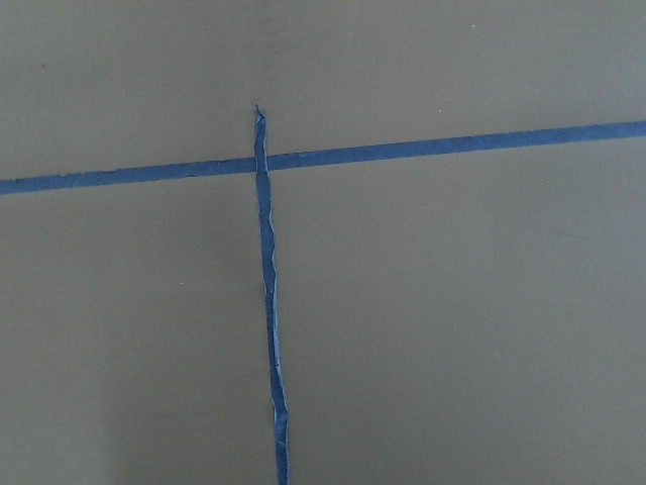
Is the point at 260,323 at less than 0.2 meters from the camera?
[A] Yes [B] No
B
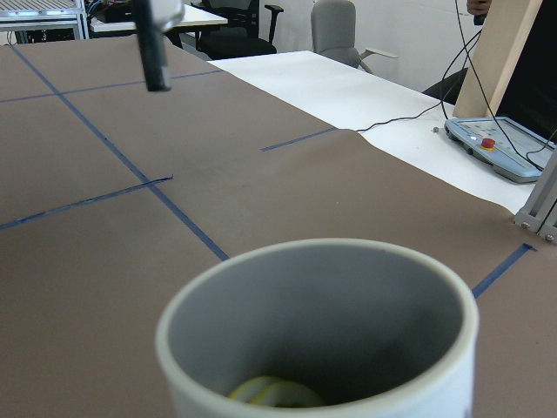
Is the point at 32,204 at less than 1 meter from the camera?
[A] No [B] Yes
B
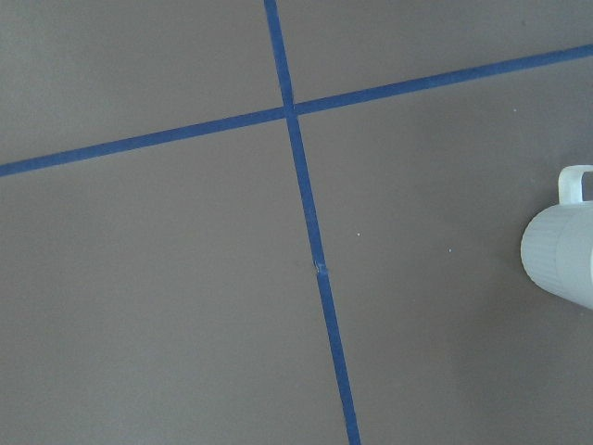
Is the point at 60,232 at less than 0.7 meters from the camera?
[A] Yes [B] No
A
